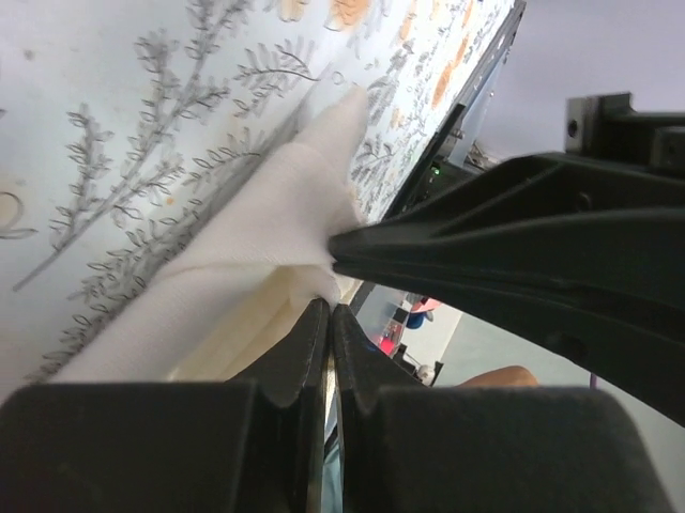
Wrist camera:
Question: How far away does the spot at (47, 183) sit from the point where this was shot? [inches]
Answer: Depth: 3.5 inches.

Question: For this image, determine the depth of the spot at (310, 366). [inches]
Answer: I'd say 3.4 inches.

Question: Please determine how far apart the spot at (399, 337) and the spot at (119, 234) are. [inches]
Answer: About 34.5 inches apart.

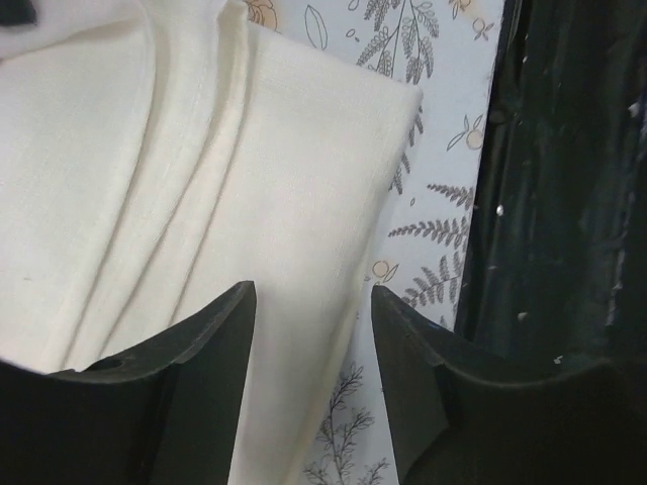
Question: How far away does the spot at (425, 395) sit from the point where this was shot? [inches]
Answer: Depth: 3.0 inches.

Question: For this image, determine the depth of the spot at (124, 304). [inches]
Answer: I'd say 6.4 inches.

Question: Please determine how far apart the spot at (629, 171) and the spot at (185, 357) are. [inches]
Answer: About 8.4 inches apart.

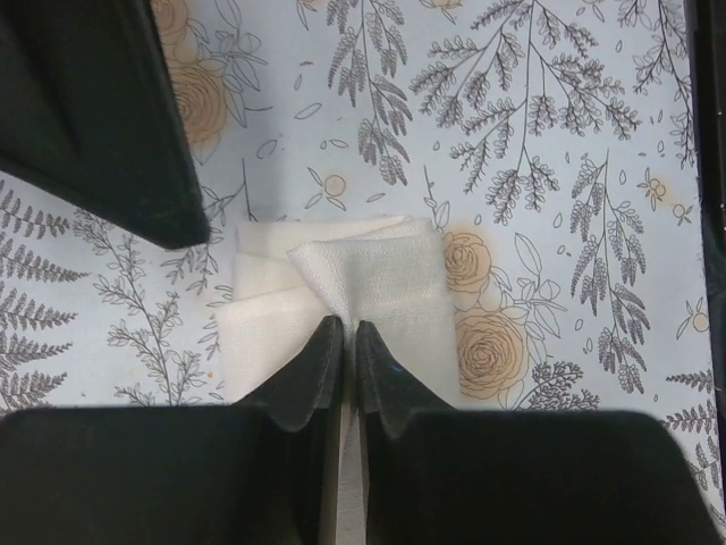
Question: How far away does the spot at (318, 393) sit from the point where this was shot? [inches]
Answer: Depth: 3.4 inches.

Question: For this image, determine the depth of the spot at (429, 290). [inches]
Answer: I'd say 6.7 inches.

Question: Please determine how far apart the spot at (472, 351) and the spot at (464, 85) are. [inches]
Answer: About 4.7 inches apart.

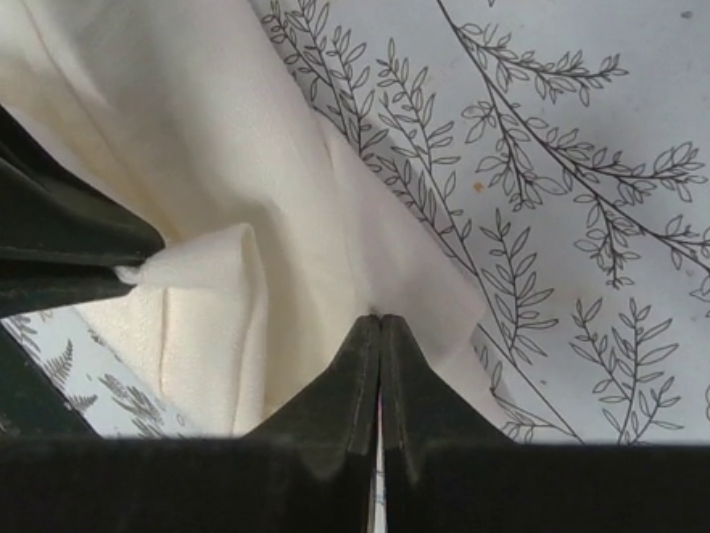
Question: How far away does the spot at (398, 250) sit from the point where this was shot? [inches]
Answer: Depth: 5.8 inches.

Question: For this image, determine the depth of the spot at (670, 396). [inches]
Answer: I'd say 5.7 inches.

Question: Please determine how far apart the spot at (280, 388) and the spot at (383, 205) are. [inches]
Answer: About 2.4 inches apart.

